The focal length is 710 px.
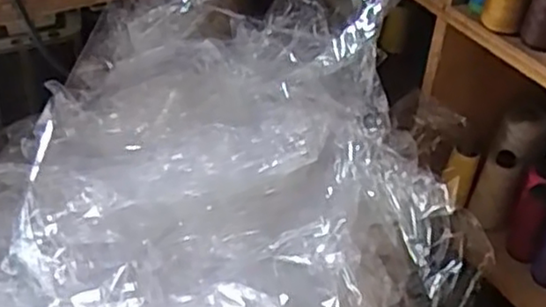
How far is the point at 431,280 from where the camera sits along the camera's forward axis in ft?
2.43

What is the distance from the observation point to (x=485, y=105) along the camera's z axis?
0.99 m

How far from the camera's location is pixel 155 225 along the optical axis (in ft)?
2.46

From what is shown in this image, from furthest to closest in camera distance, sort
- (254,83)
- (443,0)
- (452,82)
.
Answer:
(452,82) > (443,0) > (254,83)

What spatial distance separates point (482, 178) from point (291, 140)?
357mm

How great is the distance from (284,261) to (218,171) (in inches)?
4.61

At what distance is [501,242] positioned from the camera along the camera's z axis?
98.8 cm

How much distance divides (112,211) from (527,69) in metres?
0.48

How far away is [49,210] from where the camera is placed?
28.53 inches

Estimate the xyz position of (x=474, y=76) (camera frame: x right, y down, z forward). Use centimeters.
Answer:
(27.2, -10.5, 94.0)

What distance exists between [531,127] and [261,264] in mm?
493

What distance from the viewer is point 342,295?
0.73 m

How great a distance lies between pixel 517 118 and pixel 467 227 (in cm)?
30.9

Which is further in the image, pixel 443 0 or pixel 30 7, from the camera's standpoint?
pixel 443 0

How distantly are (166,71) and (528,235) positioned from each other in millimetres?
524

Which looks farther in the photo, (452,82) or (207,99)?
(452,82)

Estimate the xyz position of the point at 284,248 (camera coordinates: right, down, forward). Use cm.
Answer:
(1.2, 10.1, 76.0)

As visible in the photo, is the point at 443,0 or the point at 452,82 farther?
the point at 452,82

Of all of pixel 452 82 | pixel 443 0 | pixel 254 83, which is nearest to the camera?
pixel 254 83

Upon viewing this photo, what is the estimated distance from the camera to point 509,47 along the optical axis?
78.4 cm

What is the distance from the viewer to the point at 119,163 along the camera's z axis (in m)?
0.77

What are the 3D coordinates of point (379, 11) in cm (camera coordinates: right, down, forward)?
(10.6, -14.1, 68.9)

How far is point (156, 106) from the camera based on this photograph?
30.03 inches
